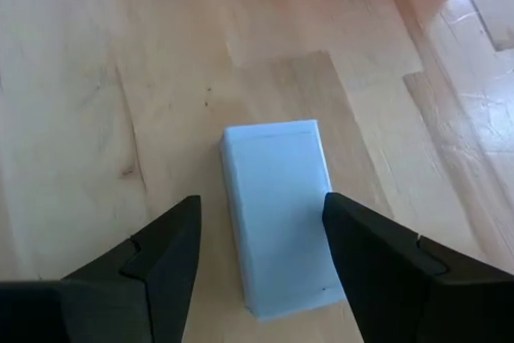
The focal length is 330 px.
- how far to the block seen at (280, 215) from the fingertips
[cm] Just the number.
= 0.5
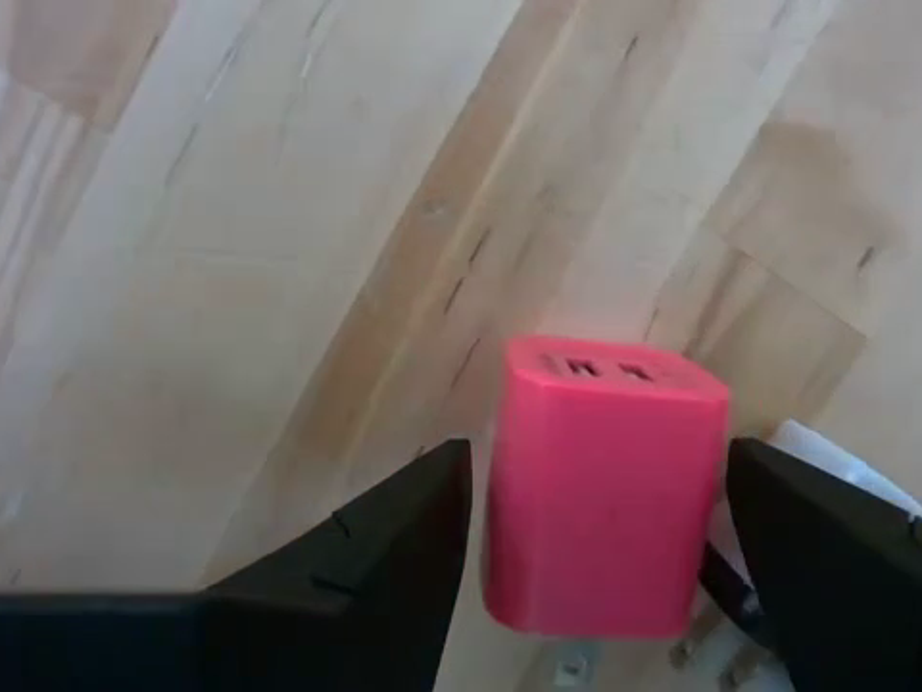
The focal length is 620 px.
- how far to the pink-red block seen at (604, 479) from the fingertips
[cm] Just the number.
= 2.3
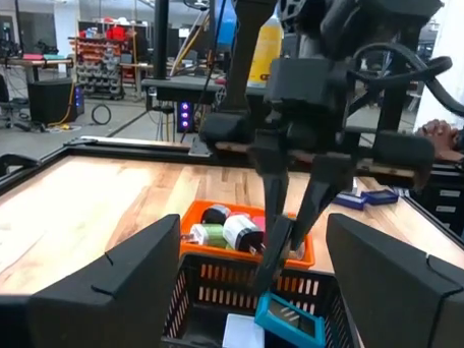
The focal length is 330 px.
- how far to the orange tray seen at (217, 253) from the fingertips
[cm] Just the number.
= 23.1
